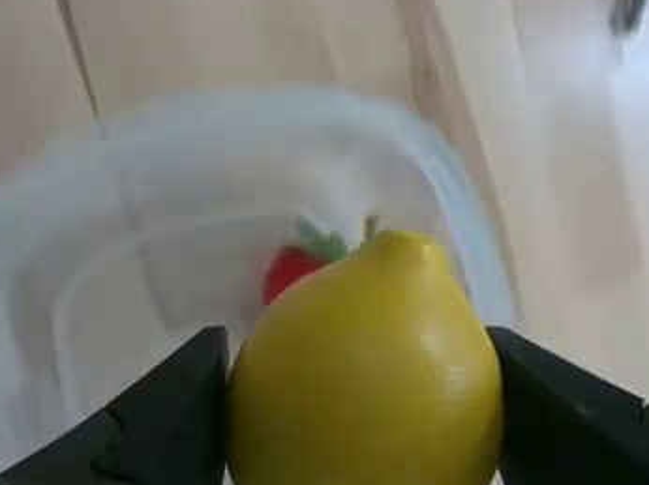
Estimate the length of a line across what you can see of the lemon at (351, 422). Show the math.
True span ≈ 4.3 cm
Opposite edges: (234, 484), (492, 349)
Span in pixels = √((492 − 234)² + (484 − 349)²) = 291 px
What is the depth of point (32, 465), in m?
0.063
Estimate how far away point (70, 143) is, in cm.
19.8
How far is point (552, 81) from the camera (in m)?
0.269
